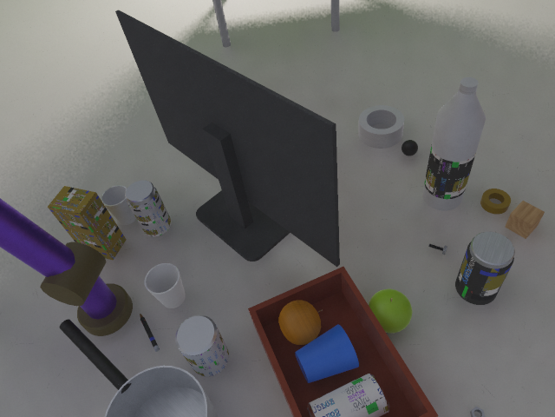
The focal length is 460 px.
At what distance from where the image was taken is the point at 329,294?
916 mm

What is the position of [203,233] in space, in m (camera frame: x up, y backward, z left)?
(-0.058, -1.070, 0.174)

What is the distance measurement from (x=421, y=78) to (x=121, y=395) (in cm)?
113.3

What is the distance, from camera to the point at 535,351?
0.810m

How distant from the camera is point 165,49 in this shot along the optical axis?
0.842 meters

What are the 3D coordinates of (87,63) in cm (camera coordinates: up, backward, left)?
(51.4, -162.3, 67.7)

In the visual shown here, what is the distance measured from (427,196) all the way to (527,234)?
0.699 ft

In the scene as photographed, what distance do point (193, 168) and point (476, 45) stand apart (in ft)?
3.117

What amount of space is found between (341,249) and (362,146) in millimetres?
330

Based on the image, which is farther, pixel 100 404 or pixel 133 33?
pixel 133 33

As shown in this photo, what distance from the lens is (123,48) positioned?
65.45 inches

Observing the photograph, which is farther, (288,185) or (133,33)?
(133,33)

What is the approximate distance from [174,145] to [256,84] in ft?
1.675

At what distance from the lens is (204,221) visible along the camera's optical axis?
42.54 inches

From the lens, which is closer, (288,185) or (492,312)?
(288,185)

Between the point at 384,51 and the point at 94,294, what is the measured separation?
111.9 centimetres

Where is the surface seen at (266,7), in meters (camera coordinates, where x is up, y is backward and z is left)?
(0.761, -1.728, 0.041)

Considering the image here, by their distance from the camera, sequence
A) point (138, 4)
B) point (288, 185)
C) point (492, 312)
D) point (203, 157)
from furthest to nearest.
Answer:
1. point (138, 4)
2. point (203, 157)
3. point (492, 312)
4. point (288, 185)

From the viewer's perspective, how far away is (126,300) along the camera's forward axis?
36.99 inches

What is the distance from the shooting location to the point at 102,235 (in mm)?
1000

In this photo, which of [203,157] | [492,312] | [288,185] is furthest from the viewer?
[203,157]

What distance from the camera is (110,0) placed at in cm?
193.0

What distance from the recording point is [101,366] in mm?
780
